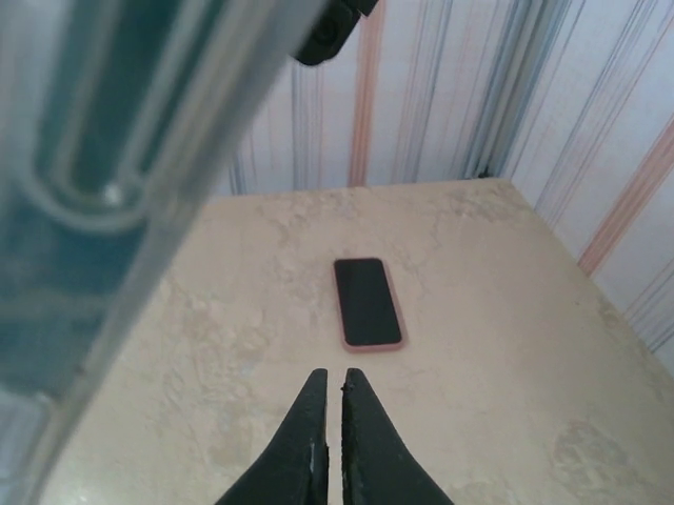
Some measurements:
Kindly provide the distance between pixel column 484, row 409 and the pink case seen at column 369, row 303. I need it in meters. 0.179 metres
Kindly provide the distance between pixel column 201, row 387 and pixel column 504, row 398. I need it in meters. 0.332 metres
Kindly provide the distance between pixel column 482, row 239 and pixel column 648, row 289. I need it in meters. 0.219 metres
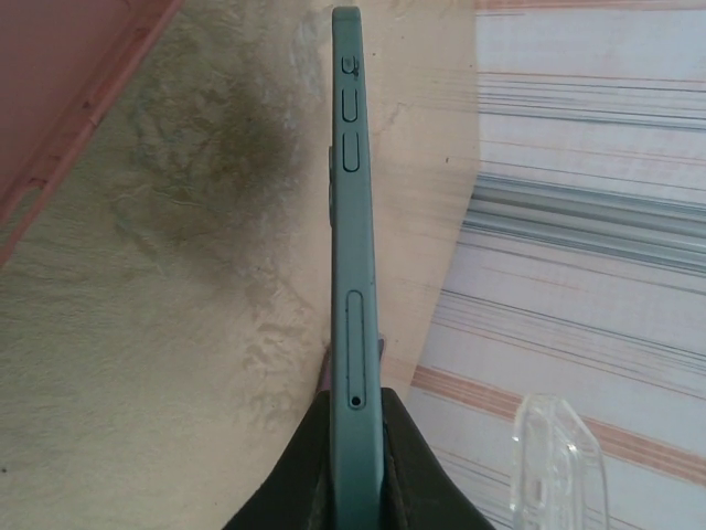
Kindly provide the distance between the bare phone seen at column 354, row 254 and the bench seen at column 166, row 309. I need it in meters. 0.072 metres
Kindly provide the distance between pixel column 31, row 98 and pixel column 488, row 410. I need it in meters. 0.519 metres
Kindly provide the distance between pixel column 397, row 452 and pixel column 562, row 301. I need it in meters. 0.527 metres
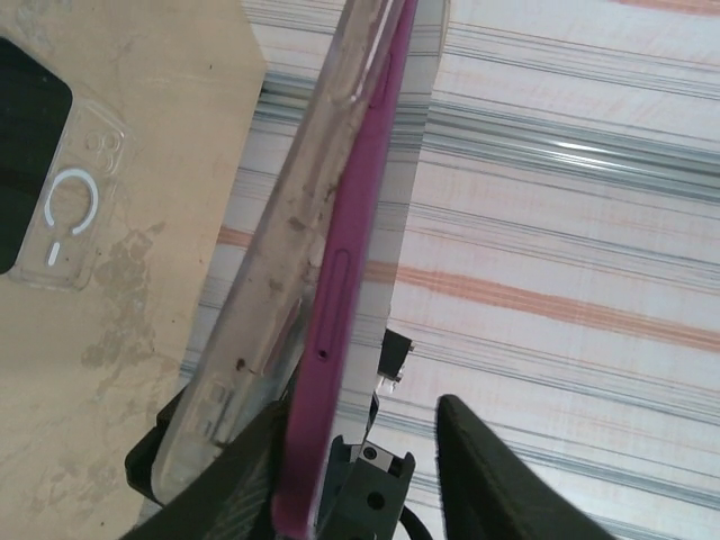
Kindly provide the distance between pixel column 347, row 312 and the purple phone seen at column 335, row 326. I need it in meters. 0.004 metres
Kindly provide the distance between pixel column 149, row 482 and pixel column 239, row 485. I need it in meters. 0.122 metres
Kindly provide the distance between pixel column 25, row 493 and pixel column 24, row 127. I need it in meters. 0.313 metres
